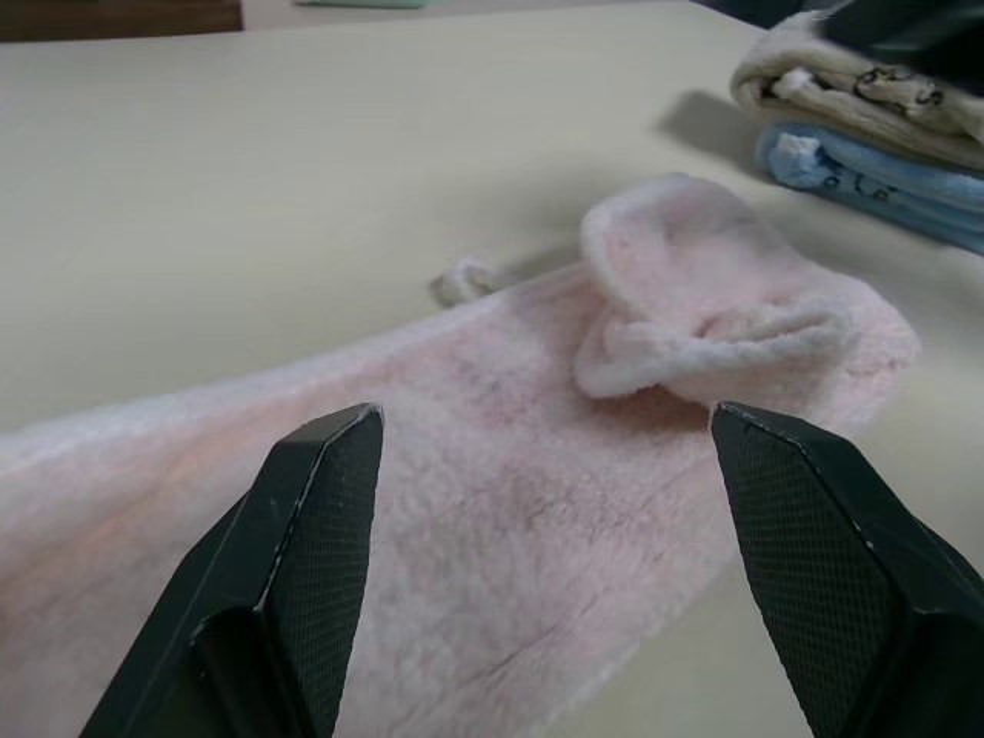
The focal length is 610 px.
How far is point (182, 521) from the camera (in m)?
0.14
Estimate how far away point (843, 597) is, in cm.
6.6
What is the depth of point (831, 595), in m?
0.07
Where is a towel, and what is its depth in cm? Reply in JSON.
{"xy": [555, 521], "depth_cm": 15.4}
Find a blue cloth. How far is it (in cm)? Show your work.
Location: (938, 200)
Endpoints: (866, 210), (886, 152)
Size in pixels = √((886 − 866)² + (210 − 152)²) = 61 px
Real size ≈ 3.3 cm
Distance = focal length × real size ÷ size in pixels = 610 × 3.3 ÷ 61 = 33.0 cm
